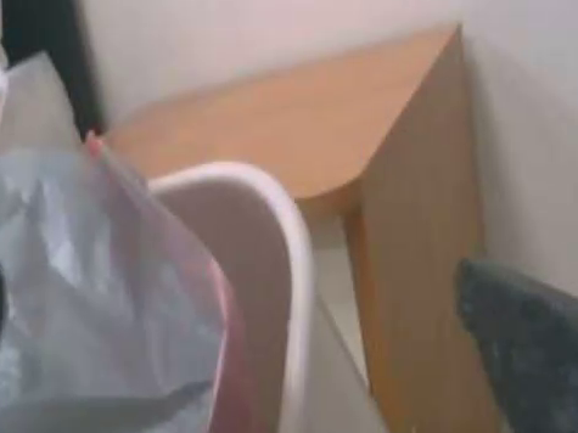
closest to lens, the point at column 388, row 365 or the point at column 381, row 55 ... The point at column 388, row 365.
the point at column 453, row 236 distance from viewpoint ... 55cm.
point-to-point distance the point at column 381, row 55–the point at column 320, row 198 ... 29cm.
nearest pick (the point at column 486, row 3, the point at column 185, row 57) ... The point at column 486, row 3.
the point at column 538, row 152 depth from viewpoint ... 64cm.
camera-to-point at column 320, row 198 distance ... 35cm.
